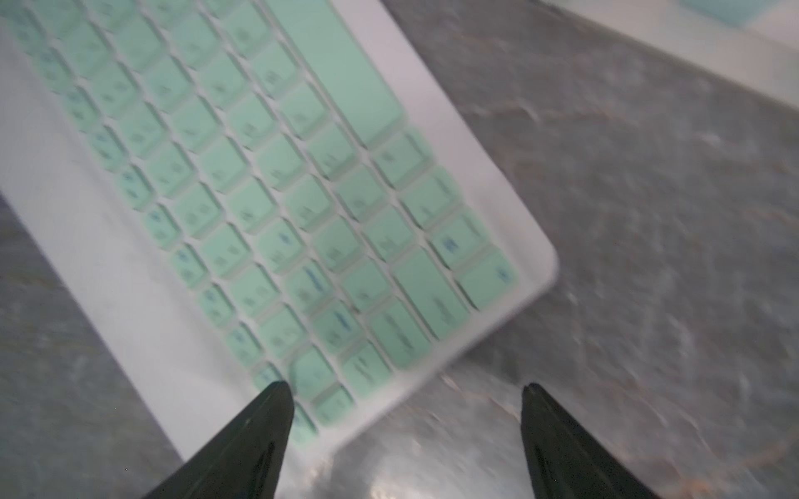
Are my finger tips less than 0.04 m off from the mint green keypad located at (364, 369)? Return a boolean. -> True
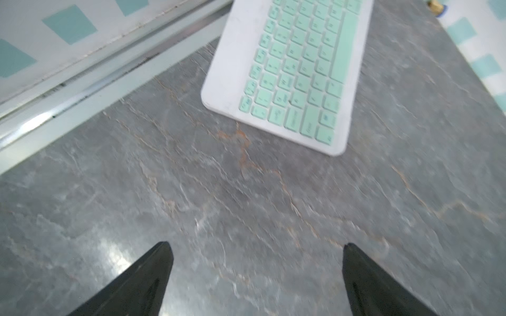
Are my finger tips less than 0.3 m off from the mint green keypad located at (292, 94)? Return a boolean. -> True
